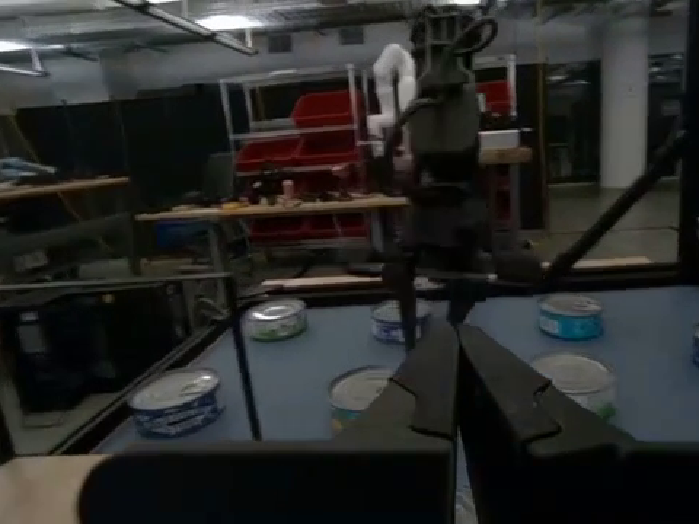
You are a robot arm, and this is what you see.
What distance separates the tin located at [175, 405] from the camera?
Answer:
44.4 cm
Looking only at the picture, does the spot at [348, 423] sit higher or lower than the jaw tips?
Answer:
Lower
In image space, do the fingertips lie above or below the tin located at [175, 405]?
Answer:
Above
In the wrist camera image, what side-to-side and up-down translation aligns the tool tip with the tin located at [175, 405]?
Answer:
Left: 24.2 cm, down: 22.0 cm
